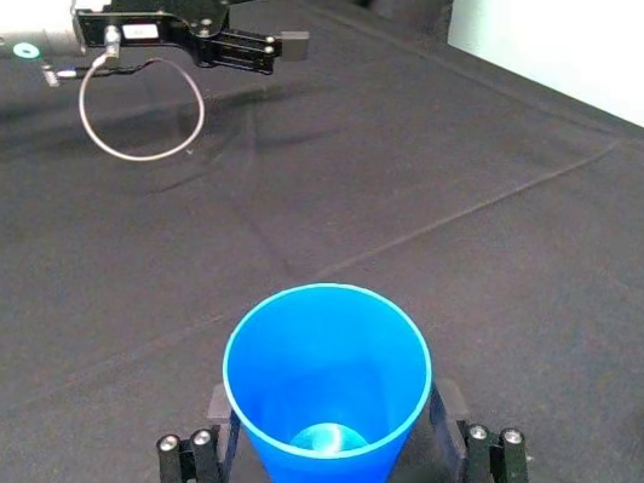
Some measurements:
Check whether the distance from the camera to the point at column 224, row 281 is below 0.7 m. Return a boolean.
true

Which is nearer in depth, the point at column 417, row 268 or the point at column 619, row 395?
the point at column 619, row 395

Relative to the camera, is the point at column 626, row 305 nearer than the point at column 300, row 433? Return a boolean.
false

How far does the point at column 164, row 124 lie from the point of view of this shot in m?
0.449 m

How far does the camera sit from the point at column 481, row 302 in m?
0.274 m

